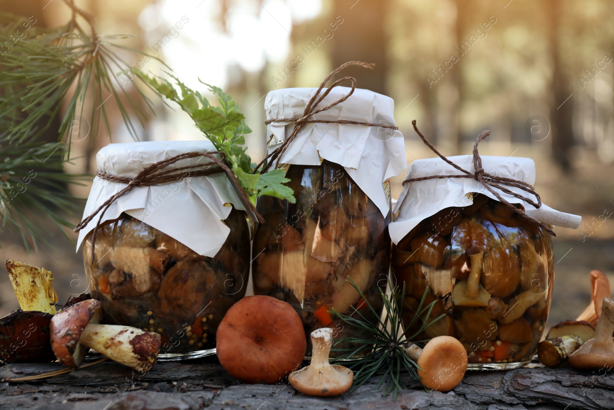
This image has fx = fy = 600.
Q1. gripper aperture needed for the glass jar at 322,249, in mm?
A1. 86 millimetres.

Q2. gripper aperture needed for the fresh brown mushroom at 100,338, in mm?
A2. 38 millimetres.

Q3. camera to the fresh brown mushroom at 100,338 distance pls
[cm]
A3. 35.3 centimetres.

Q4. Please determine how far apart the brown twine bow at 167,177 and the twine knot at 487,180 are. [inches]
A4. 7.9 inches.

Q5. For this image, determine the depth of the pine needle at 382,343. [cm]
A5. 38.3 centimetres.

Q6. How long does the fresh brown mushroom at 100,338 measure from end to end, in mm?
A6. 63 millimetres.

